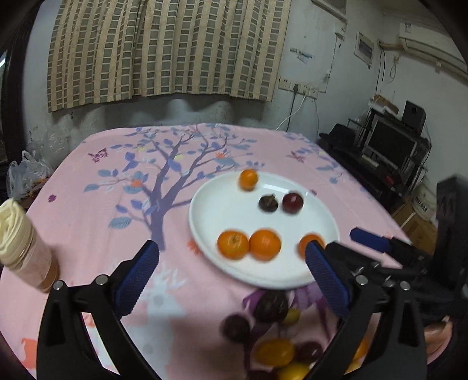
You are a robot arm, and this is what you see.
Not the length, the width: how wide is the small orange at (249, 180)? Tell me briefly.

About 3.6cm.

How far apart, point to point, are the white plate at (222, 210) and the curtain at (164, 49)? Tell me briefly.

Somewhere around 84.5cm.

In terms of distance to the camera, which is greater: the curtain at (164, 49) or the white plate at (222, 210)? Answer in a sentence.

That would be the curtain.

